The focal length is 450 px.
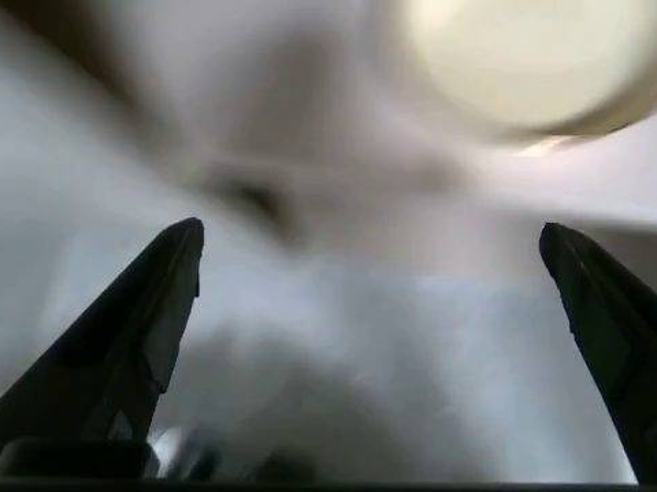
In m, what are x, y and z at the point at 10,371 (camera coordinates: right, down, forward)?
(-0.489, 0.193, 0.700)

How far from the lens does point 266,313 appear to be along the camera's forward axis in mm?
681

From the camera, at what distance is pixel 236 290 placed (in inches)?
27.45

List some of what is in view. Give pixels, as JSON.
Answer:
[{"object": "plate", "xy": [538, 58]}]

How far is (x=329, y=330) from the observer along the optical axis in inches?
25.82

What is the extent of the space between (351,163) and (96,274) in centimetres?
66.3

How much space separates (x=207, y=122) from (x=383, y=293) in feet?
1.398

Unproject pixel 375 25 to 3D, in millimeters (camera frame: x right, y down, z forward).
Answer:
(28, -132, 265)

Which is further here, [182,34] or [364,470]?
[364,470]

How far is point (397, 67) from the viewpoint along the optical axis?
0.839 ft

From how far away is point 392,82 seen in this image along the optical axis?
0.839 ft

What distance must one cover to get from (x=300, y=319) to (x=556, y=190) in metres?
0.489

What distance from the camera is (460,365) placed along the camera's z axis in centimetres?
60.7

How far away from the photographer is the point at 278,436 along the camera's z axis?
645 millimetres

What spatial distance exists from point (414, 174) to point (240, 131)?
0.109 m

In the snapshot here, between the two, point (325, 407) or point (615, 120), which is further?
point (325, 407)

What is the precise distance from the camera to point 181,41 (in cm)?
28.9
